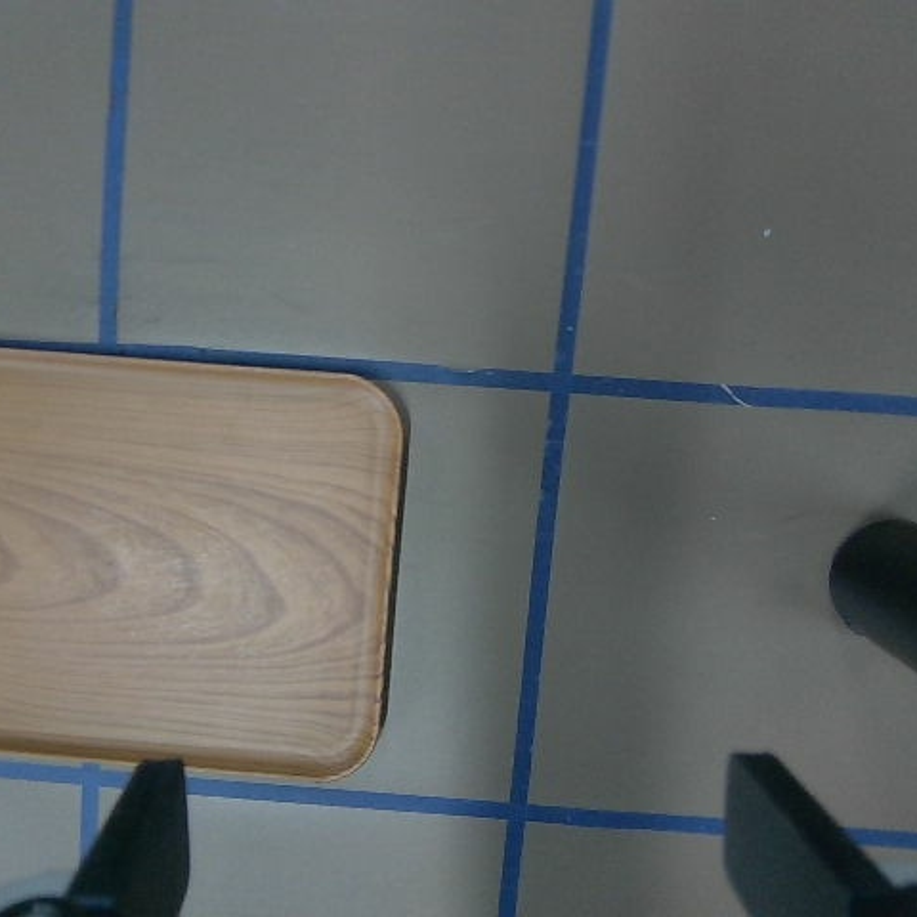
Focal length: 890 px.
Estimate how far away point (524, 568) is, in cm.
47.4
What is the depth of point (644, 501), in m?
0.468
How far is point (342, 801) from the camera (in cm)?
48.8
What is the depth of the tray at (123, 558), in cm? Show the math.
True span ≈ 21.9 cm
Edges: (90, 756), (121, 358)
Apparent span = √((121 - 90)² + (756 - 358)²) = 399 px
Distance from the camera = focal length · true span / apparent span = 890 · 21.9 / 399 = 48.8 cm
